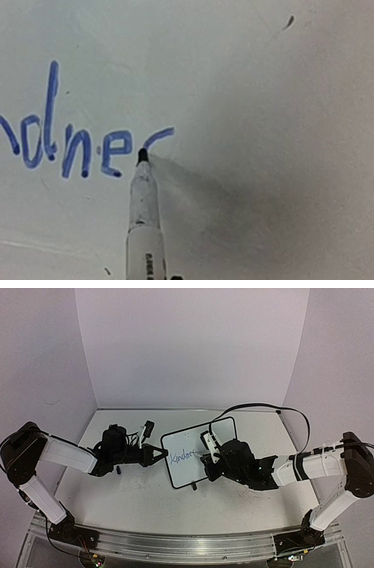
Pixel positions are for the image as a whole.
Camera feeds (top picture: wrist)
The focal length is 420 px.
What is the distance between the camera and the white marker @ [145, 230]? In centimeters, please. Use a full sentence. The white marker @ [145, 230] is at a depth of 10.7 centimeters.
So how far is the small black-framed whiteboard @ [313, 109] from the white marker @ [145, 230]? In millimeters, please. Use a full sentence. The small black-framed whiteboard @ [313, 109] and the white marker @ [145, 230] sit about 62 millimeters from each other.
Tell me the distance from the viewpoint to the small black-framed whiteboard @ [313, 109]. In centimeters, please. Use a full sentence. Looking through the camera, the small black-framed whiteboard @ [313, 109] is about 12.6 centimeters away.
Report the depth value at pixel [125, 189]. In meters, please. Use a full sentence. From the lens, pixel [125, 189] is about 0.144 meters away.
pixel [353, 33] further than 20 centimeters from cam no
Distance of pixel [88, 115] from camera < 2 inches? no
